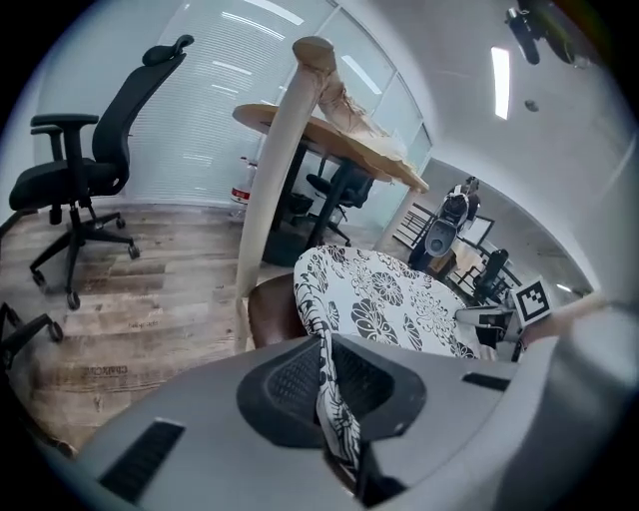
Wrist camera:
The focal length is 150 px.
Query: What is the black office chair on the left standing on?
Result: It is standing on the wood-look floor.
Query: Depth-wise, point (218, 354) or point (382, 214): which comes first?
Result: Point (218, 354) and point (382, 214) differ in depth, and the closer of them is point (218, 354).
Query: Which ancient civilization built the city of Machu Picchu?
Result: The Inca civilization built Machu Picchu.
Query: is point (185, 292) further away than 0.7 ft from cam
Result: yes
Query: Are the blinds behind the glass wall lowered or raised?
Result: The blinds are lowered.
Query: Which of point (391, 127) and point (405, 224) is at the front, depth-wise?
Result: In the depth comparison of point (391, 127) and point (405, 224), the closer one is point (391, 127).
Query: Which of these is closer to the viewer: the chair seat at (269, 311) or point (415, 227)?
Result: Of point (415, 227) and the chair seat at (269, 311), the one nearer the lens is the chair seat at (269, 311).
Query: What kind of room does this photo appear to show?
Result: It appears to show an office or workspace with glass partitions.
